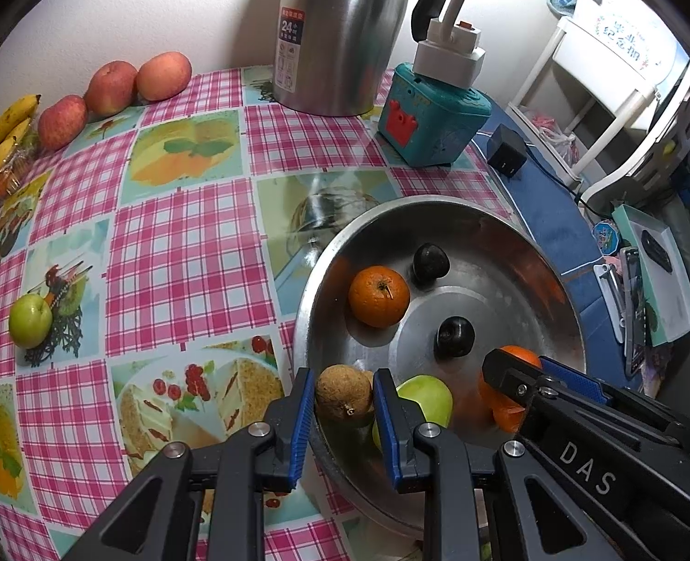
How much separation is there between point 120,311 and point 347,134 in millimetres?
251

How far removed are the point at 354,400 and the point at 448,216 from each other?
0.153m

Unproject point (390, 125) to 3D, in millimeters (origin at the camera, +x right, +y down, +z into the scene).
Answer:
(45, -151, 245)

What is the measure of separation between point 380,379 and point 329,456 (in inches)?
1.90

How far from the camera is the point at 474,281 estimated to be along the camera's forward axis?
210 millimetres

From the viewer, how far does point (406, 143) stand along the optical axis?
0.782ft

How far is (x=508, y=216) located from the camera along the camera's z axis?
0.843ft

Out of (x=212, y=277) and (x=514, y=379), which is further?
(x=212, y=277)

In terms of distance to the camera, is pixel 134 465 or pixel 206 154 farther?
pixel 206 154

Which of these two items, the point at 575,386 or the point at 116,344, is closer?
the point at 575,386

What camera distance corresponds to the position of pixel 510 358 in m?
0.118

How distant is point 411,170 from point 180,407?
0.268m

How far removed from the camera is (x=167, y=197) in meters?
0.189

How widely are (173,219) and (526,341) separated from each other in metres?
0.295

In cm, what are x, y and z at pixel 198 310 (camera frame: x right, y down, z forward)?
(-9.1, 1.8, 15.9)

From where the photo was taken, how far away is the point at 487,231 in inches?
8.11

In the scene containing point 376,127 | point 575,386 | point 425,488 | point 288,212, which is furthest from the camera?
point 376,127

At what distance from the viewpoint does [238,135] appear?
0.230 meters

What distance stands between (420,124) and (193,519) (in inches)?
10.84

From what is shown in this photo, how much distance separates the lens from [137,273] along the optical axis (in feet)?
0.520

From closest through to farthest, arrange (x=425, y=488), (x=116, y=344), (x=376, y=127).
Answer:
(x=425, y=488), (x=116, y=344), (x=376, y=127)

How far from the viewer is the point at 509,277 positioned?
8.42 inches

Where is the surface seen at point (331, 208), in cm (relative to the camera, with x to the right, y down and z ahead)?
(-1.0, -5.5, 21.2)
